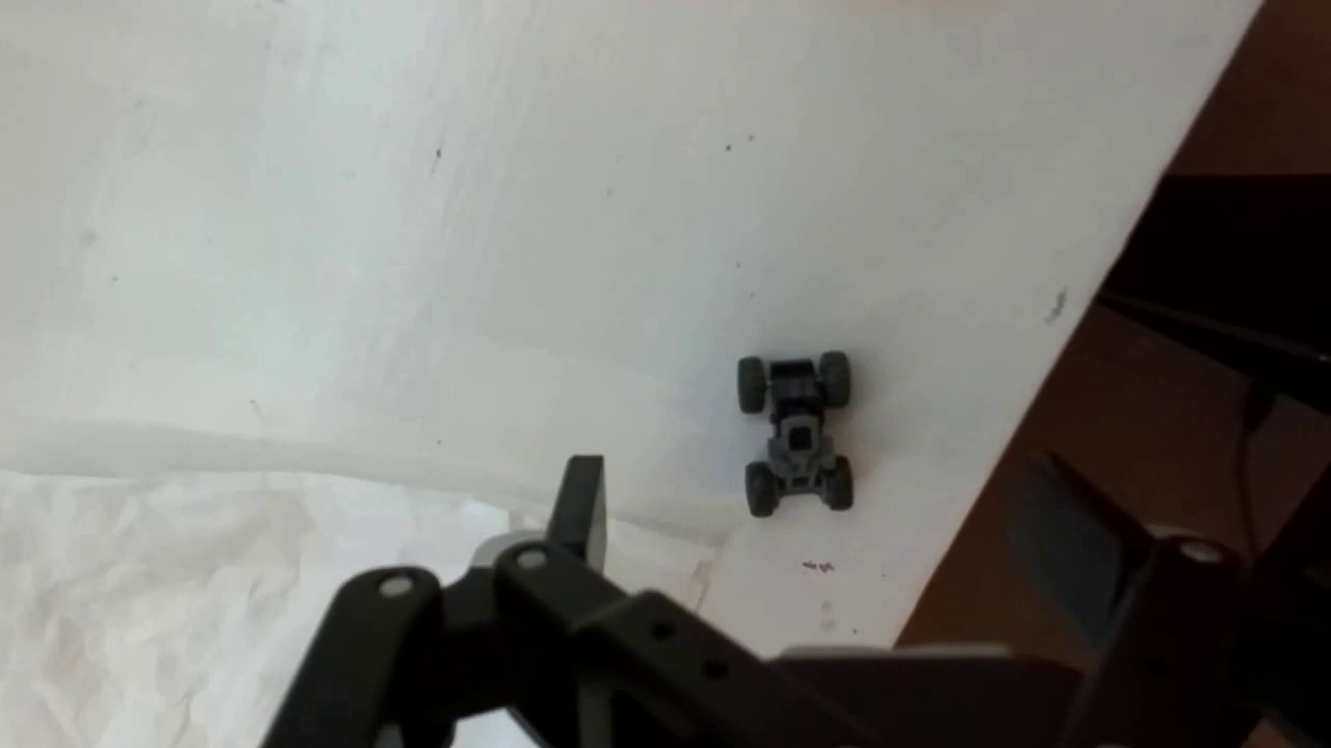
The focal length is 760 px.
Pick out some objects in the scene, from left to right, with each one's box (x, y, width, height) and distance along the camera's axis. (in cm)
- crumpled white paper: [0, 472, 713, 276]; 19.0 cm
- black toy truck: [737, 351, 117, 166]; 16.9 cm

